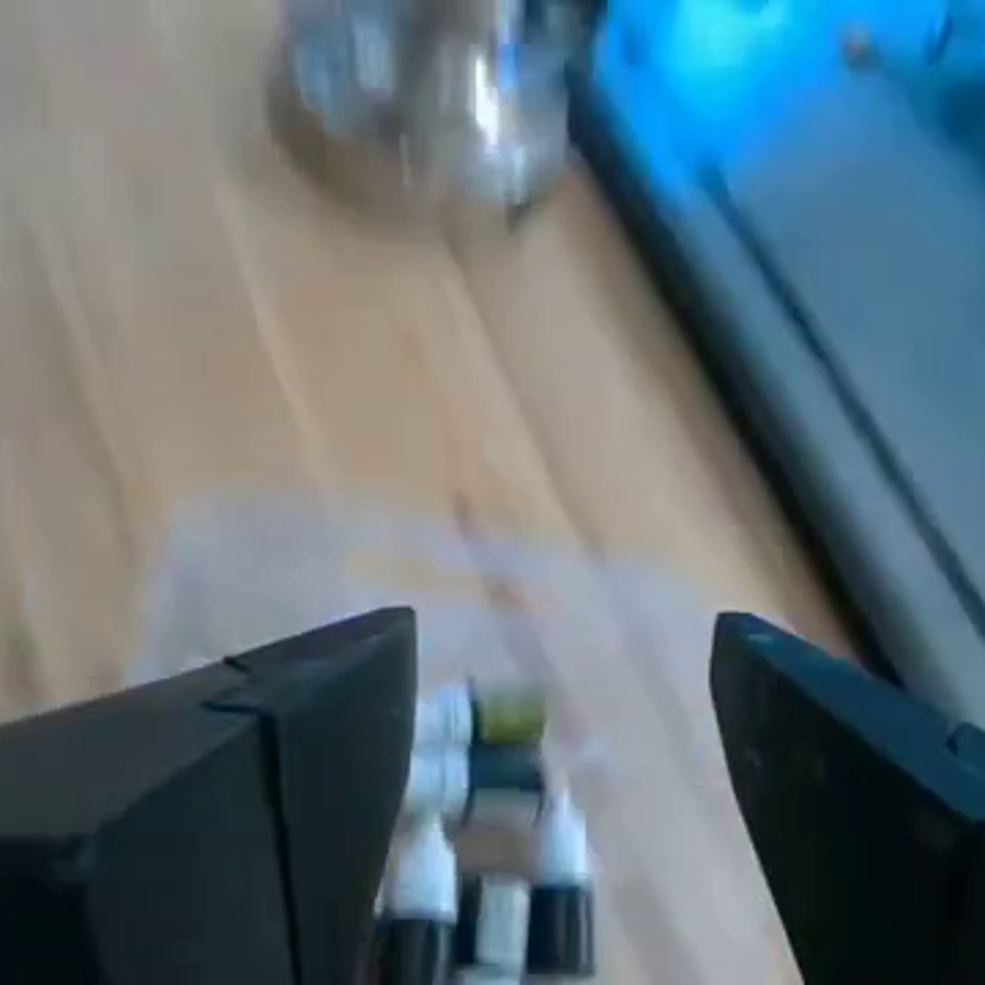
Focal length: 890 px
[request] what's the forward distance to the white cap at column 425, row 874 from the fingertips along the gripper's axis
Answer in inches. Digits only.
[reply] 3.0
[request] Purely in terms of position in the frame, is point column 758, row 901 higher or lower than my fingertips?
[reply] lower
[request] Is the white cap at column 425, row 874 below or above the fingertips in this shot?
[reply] below
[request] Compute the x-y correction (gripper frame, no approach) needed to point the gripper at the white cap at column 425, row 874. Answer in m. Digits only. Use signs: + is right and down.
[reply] (-0.028, 0.108)
